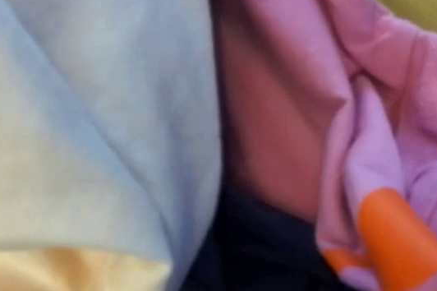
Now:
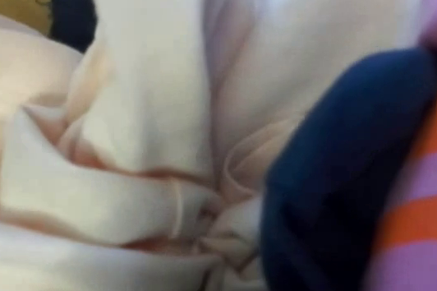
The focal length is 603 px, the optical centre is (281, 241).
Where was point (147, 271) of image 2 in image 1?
out of view
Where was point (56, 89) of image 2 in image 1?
out of view
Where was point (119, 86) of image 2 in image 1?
out of view
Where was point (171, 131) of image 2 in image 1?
out of view
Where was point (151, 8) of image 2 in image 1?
out of view
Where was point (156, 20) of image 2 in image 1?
out of view
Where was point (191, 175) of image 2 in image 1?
out of view
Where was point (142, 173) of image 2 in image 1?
out of view
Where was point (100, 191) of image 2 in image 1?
out of view
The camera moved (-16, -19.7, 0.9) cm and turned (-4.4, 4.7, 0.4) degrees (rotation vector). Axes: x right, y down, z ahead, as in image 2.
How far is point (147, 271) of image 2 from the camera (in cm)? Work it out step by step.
Same point in image 1: out of view, so can't triangulate
Depth ≈ 13.7 cm
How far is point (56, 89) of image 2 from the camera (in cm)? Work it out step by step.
Same point in image 1: out of view, so can't triangulate
Depth ≈ 15.7 cm
